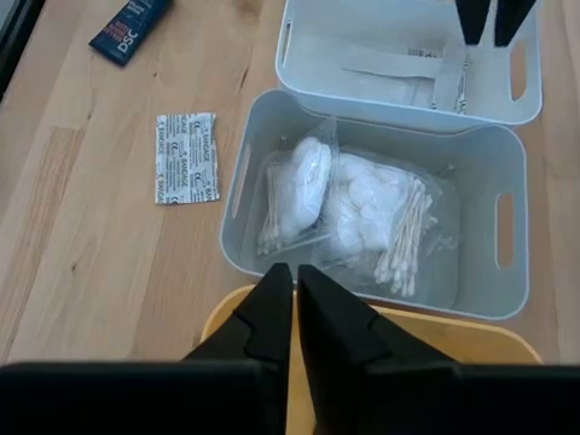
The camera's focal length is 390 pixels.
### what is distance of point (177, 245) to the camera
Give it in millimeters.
325 mm.

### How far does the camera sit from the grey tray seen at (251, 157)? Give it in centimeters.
I'd say 29.8 cm.

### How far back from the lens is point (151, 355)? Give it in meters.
0.296 m, roughly.

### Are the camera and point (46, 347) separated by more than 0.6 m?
no

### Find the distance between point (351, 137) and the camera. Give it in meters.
0.311 m.

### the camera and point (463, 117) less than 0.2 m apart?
no

